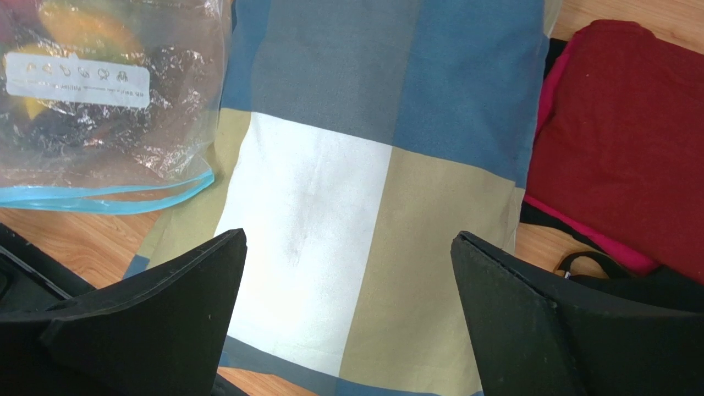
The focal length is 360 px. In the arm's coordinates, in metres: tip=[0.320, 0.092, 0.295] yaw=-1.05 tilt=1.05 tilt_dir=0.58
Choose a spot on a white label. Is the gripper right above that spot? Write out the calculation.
White label: pixel (72, 78)
Going straight down, the gripper lands at: (365, 245)
Offset right in the picture ≈ -0.272 m
Offset up in the picture ≈ 0.156 m
Picture right, in the arm's axes = (cos(yaw), sin(yaw)) = (cos(-1.05), sin(-1.05)) = (0.498, -0.867)
Picture up, in the arm's axes = (-sin(yaw), cos(yaw)) = (0.867, 0.498)
Move = offset right · picture right + offset up · picture up = -0.272 · (0.498, -0.867) + 0.156 · (0.867, 0.498) = (0.000, 0.314) m
Goal = tip + move = (0.320, 0.092) + (0.000, 0.314) = (0.320, 0.406) m
Length of the move = √(0.000² + 0.314²) = 0.314 m
Lined up (within 0.02 m)? 0.314 ≥ 0.02, so no
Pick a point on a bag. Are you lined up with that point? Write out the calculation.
Bag: pixel (113, 66)
Going straight down, the gripper lands at: (365, 245)
Offset right in the picture ≈ -0.235 m
Offset up in the picture ≈ 0.168 m
Picture right, in the arm's axes = (cos(yaw), sin(yaw)) = (cos(-1.05), sin(-1.05)) = (0.498, -0.867)
Picture up, in the arm's axes = (-sin(yaw), cos(yaw)) = (0.867, 0.498)
Move = offset right · picture right + offset up · picture up = -0.235 · (0.498, -0.867) + 0.168 · (0.867, 0.498) = (0.029, 0.287) m
Goal = tip + move = (0.320, 0.092) + (0.029, 0.287) = (0.349, 0.379) m
Length of the move = √(0.029² + 0.287²) = 0.288 m
Lined up (within 0.02 m)? 0.288 ≥ 0.02, so no
